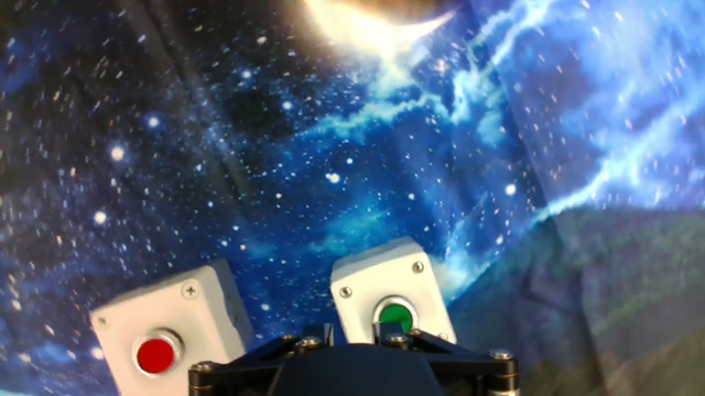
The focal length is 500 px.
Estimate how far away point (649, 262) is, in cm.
42.1
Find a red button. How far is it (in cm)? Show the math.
Pixel: (155, 353)
Opposite edges: (137, 356), (174, 356)
Size in pixels = 174 - 137 = 37 px
True size ≈ 2.3 cm
Distance from the camera = focal length · true size / size in pixels = 500 · 2.3 / 37 = 31.1 cm
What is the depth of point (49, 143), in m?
0.391
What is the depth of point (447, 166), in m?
0.406
